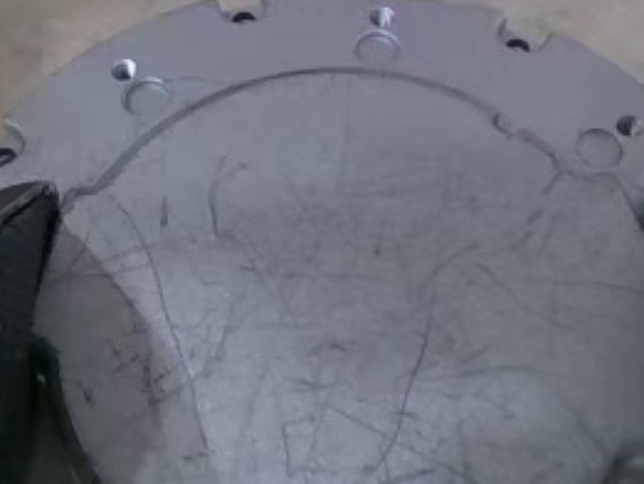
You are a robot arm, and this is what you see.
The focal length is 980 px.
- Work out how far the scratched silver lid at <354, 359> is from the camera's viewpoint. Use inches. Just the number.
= 3.6
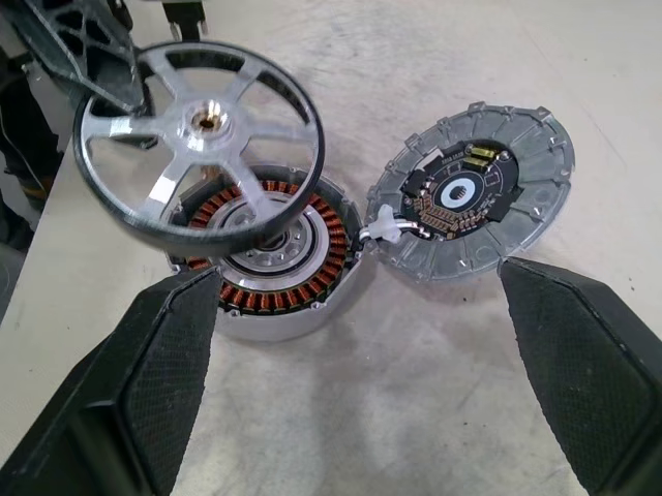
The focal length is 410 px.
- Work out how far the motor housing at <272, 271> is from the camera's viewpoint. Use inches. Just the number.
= 7.3
